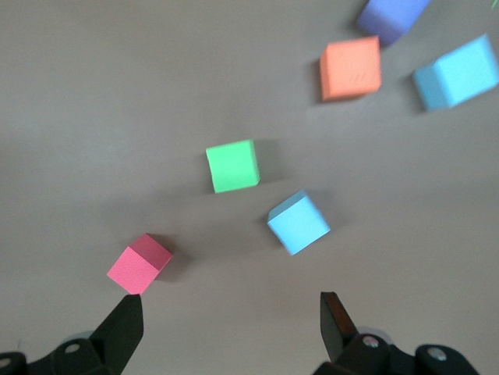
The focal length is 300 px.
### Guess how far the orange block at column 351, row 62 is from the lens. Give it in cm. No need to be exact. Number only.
37

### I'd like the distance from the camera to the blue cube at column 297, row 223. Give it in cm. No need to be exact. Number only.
41

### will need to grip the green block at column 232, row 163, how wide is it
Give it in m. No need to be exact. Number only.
0.06

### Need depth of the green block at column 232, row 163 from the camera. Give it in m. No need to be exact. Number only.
0.40

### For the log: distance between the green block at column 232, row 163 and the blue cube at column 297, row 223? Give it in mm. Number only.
119

